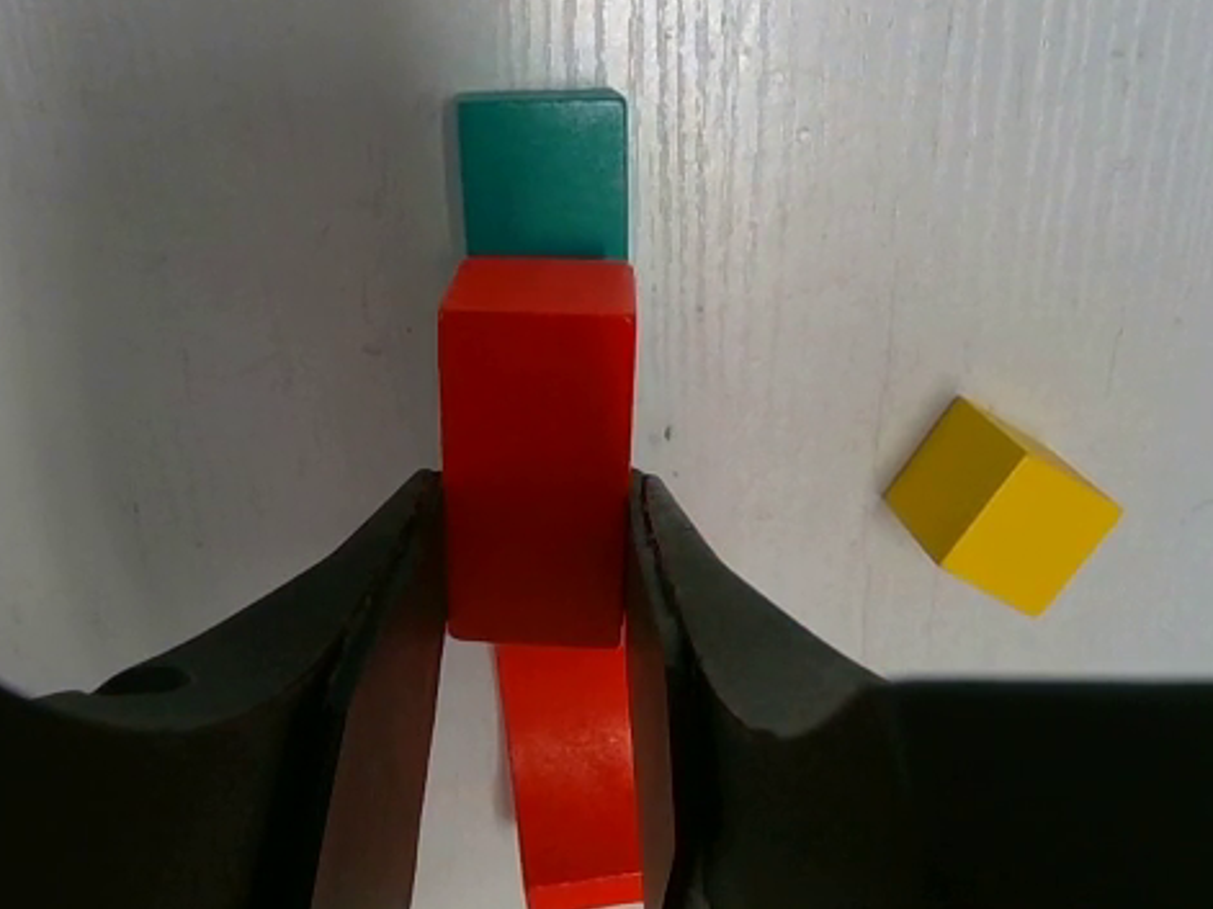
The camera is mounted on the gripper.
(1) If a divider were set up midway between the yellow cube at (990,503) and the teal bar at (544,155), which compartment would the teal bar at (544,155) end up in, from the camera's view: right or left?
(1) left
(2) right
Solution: (1) left
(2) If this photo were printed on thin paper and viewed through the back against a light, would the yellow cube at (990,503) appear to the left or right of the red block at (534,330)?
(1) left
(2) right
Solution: (1) left
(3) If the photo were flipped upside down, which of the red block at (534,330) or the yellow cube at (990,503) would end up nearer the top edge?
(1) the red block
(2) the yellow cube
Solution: (2) the yellow cube
